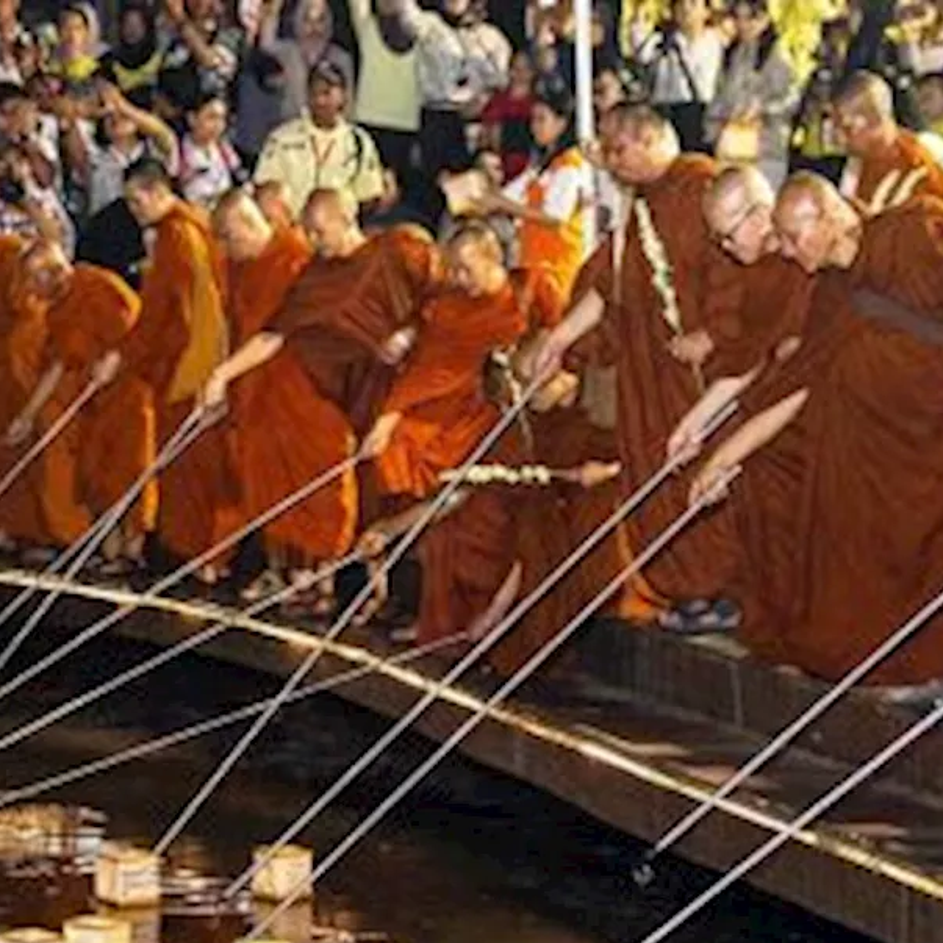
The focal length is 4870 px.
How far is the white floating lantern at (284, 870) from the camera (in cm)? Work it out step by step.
Endpoints: (247, 873), (313, 873)
True size ≈ 15.5 cm
Size in pixels = 313 − 247 = 66 px
Depth = focal length × true size ÷ size in pixels = 4870 × 15.5 ÷ 66 = 1143.7 cm
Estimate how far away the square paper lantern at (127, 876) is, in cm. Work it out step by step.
Endpoints: (92, 876), (162, 876)
True size ≈ 16.3 cm
Size in pixels = 162 − 92 = 70 px
Depth = focal length × true size ÷ size in pixels = 4870 × 16.3 ÷ 70 = 1134.0 cm
